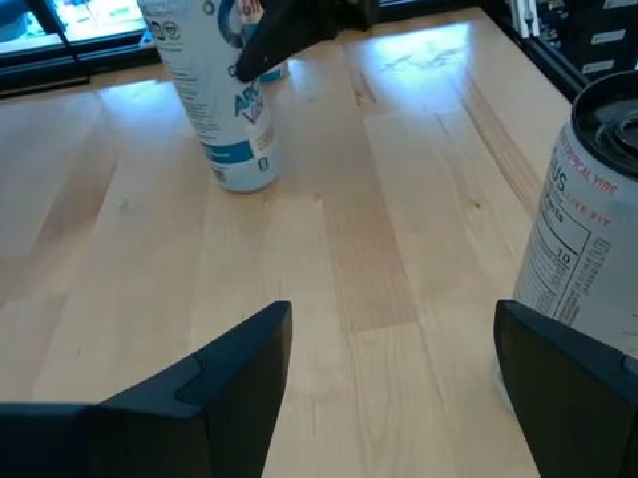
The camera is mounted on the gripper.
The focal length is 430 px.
How far apart sideways are the gripper tips and the can seen at column 194, row 25, and in what direction? Use mm.
left by 99
What forward advance puts the fingertips level with the can seen at column 194, row 25? Use mm. Leave out the unit.
178
Vertically, in the tool's frame, how far is it from the tool tip's line to the can seen at column 194, row 25? Use mm.
up by 89
